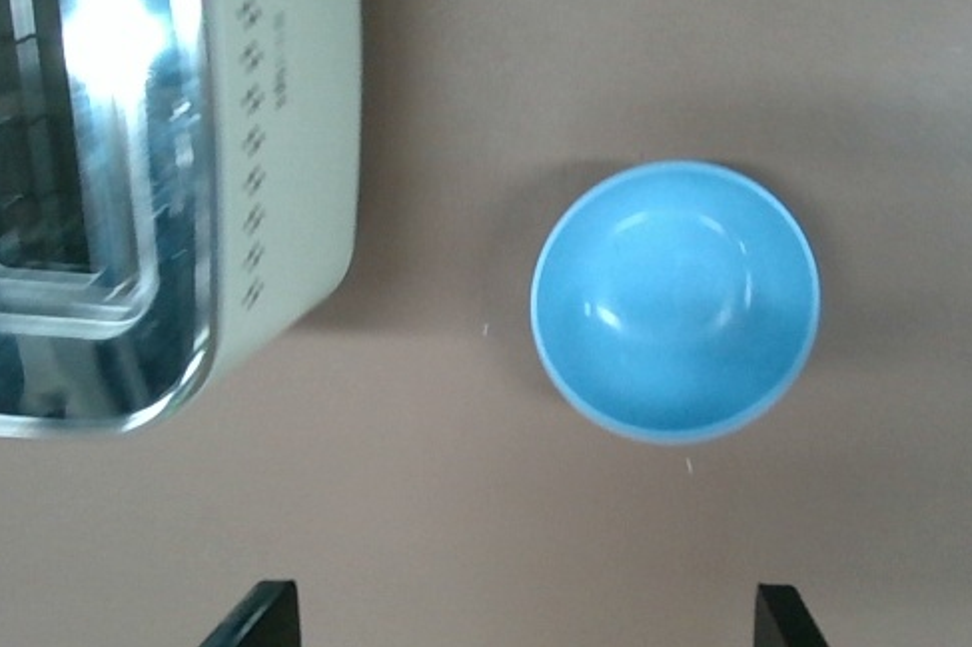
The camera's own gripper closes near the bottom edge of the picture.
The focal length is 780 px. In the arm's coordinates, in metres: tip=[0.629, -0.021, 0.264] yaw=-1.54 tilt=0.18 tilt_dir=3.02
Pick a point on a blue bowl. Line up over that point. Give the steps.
Blue bowl: at (677, 298)
Going straight down, the gripper lands at: (565, 345)
Error right in the picture: about 0.057 m
Error up in the picture: about 0.019 m
Picture right, in the arm's axes = (cos(yaw), sin(yaw)) = (cos(-1.54), sin(-1.54)) = (0.031, -1.000)
Picture up, in the arm's axes = (-sin(yaw), cos(yaw)) = (1.000, 0.031)
Move = error right * picture right + error up * picture up = 0.057 * (0.031, -1.000) + 0.019 * (1.000, 0.031) = (0.021, -0.056) m
Goal = tip + move = (0.629, -0.021) + (0.021, -0.056) = (0.650, -0.077) m
Length of the move = sqrt(0.021^2 + (-0.056)^2) = 0.060 m
Already lined up (within 0.02 m)? 0.060 >= 0.02, so no
